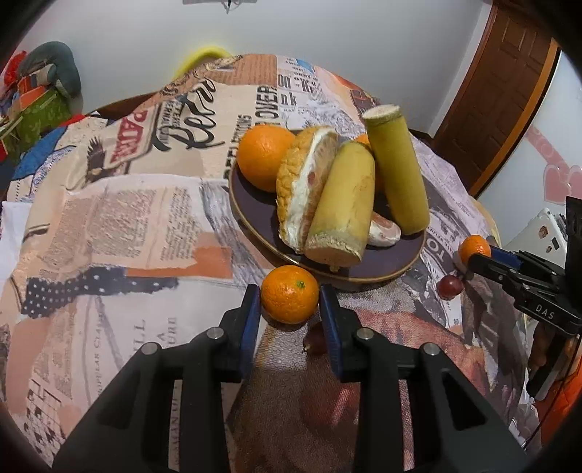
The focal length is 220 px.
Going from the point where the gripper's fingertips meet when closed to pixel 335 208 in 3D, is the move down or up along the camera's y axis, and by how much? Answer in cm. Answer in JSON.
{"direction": "up", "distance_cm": 5.0}

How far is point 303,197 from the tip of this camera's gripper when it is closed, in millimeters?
59

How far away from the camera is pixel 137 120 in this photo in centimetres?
23.4

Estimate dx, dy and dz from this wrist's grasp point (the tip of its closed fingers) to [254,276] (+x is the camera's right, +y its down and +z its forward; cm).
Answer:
(-2.5, -0.7, 1.7)

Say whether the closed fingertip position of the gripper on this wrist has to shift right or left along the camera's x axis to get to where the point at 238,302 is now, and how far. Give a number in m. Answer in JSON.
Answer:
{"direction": "left", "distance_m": 0.033}

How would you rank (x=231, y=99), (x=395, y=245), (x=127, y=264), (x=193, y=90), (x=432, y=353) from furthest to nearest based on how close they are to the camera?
(x=231, y=99) > (x=193, y=90) > (x=395, y=245) > (x=127, y=264) > (x=432, y=353)

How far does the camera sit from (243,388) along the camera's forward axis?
99 millimetres

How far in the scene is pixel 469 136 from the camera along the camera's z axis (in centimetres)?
140.4

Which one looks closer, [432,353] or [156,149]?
[432,353]

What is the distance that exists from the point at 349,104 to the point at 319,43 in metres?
1.105

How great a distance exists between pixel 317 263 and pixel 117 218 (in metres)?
0.162

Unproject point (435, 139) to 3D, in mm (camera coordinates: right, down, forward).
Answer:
(1486, -986, 1821)

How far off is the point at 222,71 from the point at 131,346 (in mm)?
523

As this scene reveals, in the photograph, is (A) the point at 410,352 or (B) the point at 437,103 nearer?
(A) the point at 410,352

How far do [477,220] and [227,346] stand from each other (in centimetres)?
39.5

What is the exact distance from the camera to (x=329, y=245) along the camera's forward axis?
0.118m

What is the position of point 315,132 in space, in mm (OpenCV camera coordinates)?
(17, -74, 151)

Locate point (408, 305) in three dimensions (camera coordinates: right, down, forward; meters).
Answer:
(0.091, 0.055, 0.152)

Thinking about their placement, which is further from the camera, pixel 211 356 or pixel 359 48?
pixel 359 48

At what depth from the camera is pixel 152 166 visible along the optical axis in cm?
18.2

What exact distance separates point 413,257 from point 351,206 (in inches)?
3.45

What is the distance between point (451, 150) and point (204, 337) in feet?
7.835

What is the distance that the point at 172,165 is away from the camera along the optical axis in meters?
0.192

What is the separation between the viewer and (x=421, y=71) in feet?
4.135

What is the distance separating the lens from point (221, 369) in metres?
0.064

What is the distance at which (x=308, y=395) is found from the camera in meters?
0.103

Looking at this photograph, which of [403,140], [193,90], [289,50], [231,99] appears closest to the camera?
[403,140]
